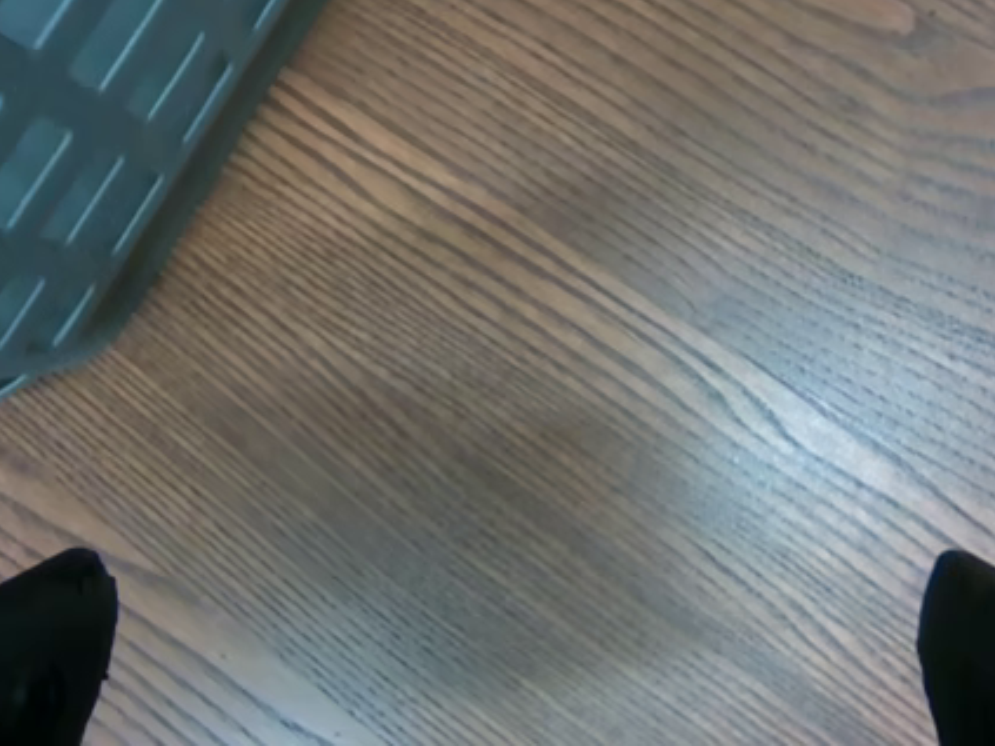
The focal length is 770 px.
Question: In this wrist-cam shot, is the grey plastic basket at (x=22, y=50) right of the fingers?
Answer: no

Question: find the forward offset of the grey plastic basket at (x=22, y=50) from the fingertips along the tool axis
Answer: Close to 8 cm.

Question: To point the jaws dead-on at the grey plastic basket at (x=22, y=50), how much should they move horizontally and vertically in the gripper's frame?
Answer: Go 9 cm to the left and 6 cm up.

